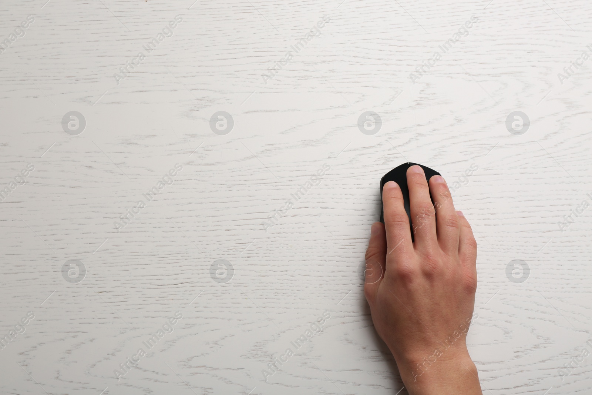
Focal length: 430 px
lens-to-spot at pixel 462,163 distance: 45.6 cm
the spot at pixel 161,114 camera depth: 45.9 cm
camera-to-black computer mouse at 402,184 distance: 43.1 cm
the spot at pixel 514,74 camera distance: 46.6 cm
